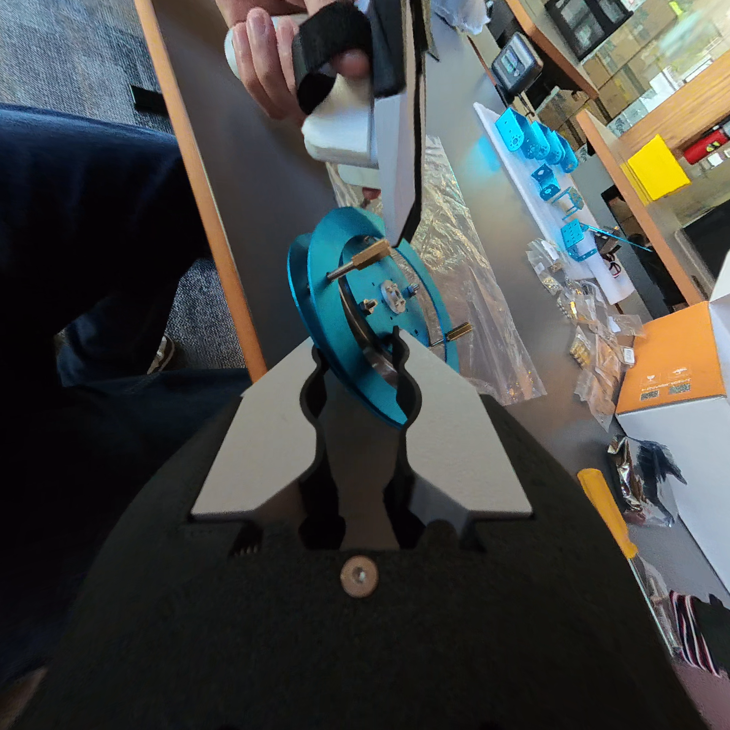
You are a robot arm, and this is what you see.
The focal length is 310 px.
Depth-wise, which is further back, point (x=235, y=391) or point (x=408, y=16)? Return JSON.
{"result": "point (x=235, y=391)"}
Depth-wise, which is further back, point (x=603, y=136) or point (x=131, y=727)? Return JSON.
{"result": "point (x=603, y=136)"}
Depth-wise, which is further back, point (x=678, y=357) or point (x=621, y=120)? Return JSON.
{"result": "point (x=621, y=120)"}
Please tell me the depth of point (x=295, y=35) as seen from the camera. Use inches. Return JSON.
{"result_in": 6.0}
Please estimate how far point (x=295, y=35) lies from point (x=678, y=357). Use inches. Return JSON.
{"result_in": 19.0}
